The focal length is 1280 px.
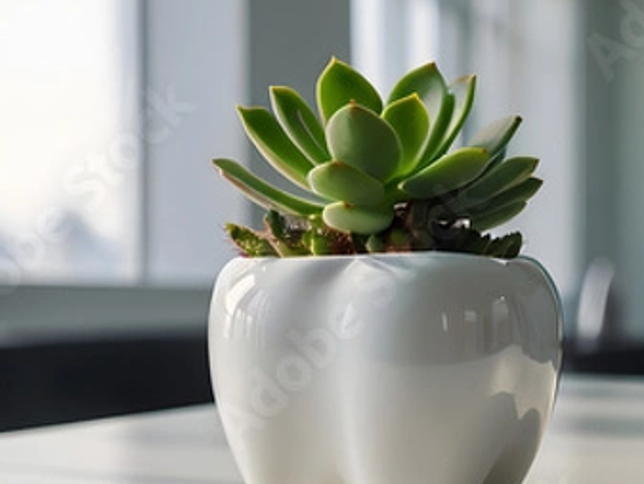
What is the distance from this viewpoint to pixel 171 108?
14.6 ft

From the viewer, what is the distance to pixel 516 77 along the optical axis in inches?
310

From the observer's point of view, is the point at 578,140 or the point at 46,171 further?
the point at 578,140

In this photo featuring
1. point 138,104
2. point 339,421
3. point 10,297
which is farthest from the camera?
point 138,104

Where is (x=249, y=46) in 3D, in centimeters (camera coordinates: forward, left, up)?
(451, 25, 68)

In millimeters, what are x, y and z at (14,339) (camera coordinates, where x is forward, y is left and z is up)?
(1918, 455, -144)

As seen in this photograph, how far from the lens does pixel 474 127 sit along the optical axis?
7056 mm

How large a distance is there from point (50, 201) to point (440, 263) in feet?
11.2

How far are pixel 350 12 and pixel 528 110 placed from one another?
3.21m

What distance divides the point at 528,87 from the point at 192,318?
168 inches

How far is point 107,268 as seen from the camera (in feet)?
14.0

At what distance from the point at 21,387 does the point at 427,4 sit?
4.92 m

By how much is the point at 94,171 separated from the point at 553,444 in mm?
3338

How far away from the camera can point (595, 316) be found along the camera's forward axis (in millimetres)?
6267

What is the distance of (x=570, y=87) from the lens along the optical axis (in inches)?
334

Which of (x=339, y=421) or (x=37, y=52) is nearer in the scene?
(x=339, y=421)

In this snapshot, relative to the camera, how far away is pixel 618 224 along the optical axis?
8.96m

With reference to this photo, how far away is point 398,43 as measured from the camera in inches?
239

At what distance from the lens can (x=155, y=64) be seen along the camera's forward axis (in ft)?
14.5

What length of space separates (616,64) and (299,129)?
866 centimetres

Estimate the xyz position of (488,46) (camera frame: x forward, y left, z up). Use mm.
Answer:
(7382, -960, 1126)

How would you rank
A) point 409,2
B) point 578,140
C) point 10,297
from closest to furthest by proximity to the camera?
1. point 10,297
2. point 409,2
3. point 578,140

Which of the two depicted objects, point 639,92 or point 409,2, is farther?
point 639,92
